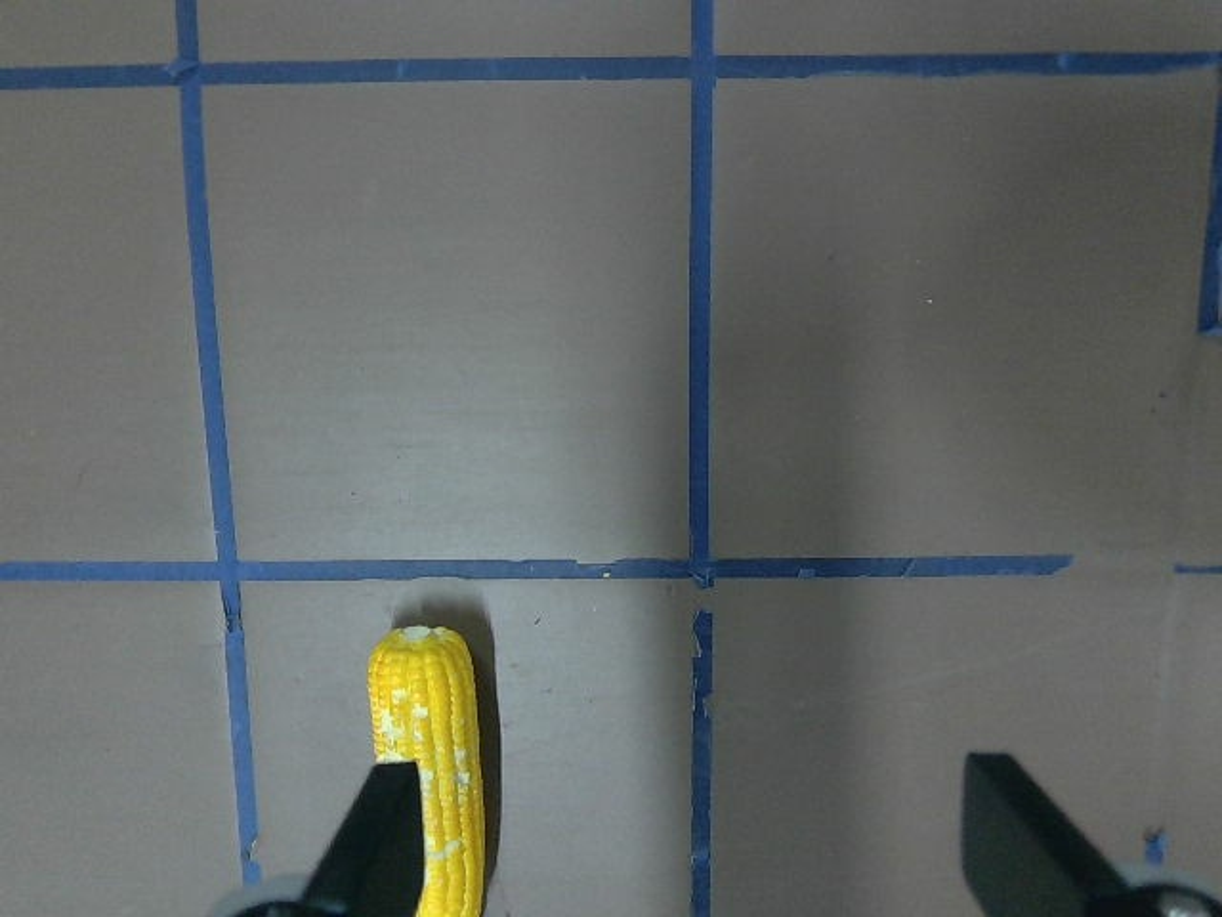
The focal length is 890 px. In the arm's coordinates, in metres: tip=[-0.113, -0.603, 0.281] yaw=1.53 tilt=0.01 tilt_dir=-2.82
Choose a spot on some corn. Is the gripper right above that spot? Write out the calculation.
Corn: at (422, 677)
Going straight down, the gripper lands at: (647, 517)
Offset right in the picture ≈ -0.106 m
Offset up in the picture ≈ -0.063 m
Picture right, in the arm's axes = (cos(yaw), sin(yaw)) = (cos(1.53), sin(1.53)) = (0.041, 0.999)
Picture up, in the arm's axes = (-sin(yaw), cos(yaw)) = (-0.999, 0.041)
Move = offset right × picture right + offset up × picture up = -0.106 × (0.041, 0.999) + (-0.063) × (-0.999, 0.041) = (0.059, -0.108) m
Target = tip + move = (-0.113, -0.603) + (0.059, -0.108) = (-0.054, -0.711) m
Length of the move = √(0.059² + (-0.108)²) = 0.123 m
Lined up (within 0.02 m)? 0.123 ≥ 0.02, so no
